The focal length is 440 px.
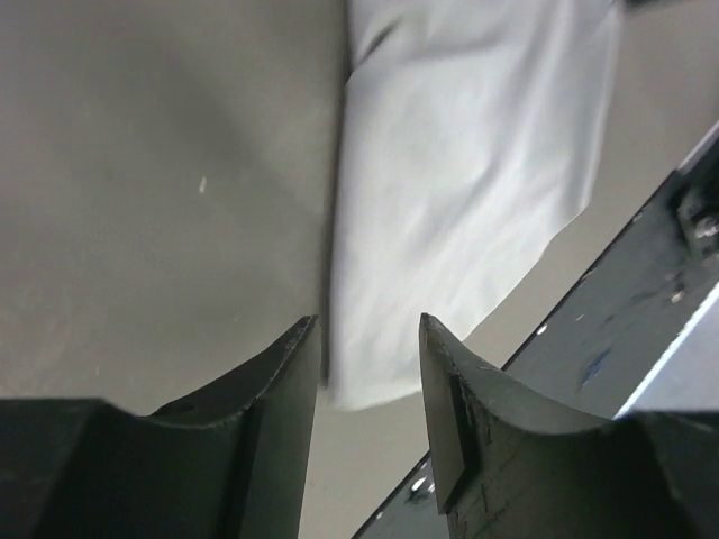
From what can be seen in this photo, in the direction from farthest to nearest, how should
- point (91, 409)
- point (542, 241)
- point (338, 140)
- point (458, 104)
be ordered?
point (542, 241) > point (458, 104) > point (338, 140) > point (91, 409)

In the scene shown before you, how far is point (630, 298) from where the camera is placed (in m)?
0.302

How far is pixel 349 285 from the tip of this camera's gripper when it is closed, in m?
0.060

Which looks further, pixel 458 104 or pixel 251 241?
pixel 458 104

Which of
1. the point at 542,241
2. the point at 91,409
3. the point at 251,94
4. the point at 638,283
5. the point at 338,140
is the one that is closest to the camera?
the point at 91,409

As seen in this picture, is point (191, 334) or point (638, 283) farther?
point (638, 283)

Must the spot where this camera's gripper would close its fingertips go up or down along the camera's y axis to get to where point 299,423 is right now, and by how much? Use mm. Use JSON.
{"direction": "down", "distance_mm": 19}

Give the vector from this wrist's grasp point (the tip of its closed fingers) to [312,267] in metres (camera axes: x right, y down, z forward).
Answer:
(-0.025, -0.020, 0.049)

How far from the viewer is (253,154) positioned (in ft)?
0.574

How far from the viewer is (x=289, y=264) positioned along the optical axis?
0.631ft

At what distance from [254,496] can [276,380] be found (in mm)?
24

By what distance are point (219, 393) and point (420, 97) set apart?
0.166 metres

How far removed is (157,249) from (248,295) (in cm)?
4.1

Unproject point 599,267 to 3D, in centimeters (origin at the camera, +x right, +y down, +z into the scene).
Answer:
(15.2, -0.2, 28.4)

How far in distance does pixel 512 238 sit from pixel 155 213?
0.181 metres

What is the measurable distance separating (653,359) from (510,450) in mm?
343

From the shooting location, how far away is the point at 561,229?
10.32 inches

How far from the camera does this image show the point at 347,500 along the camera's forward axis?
23.9 cm

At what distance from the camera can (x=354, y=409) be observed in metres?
0.226

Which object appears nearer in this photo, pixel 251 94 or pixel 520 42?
pixel 251 94

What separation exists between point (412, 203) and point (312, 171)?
0.173ft

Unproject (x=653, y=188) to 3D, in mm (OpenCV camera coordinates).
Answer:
(193, -55, 291)

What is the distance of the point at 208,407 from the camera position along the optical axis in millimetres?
73

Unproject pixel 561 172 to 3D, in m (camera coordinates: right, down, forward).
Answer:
(0.112, -0.056, 0.251)

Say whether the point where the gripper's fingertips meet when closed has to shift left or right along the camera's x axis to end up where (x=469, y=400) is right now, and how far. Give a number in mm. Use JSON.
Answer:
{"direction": "right", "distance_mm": 18}

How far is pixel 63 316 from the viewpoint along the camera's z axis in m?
0.159

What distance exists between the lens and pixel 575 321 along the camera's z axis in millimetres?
285
